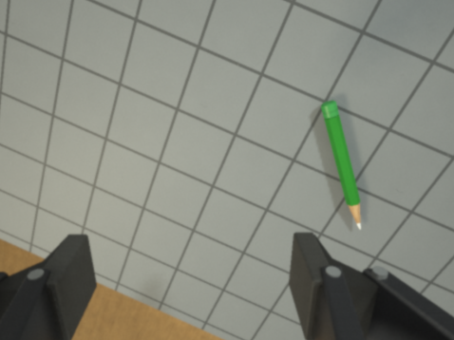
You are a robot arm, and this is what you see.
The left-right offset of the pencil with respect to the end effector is 96 mm right.
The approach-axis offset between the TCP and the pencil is 96 mm.
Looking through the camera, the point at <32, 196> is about 291 mm away.
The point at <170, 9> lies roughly 164 mm from the fingertips.
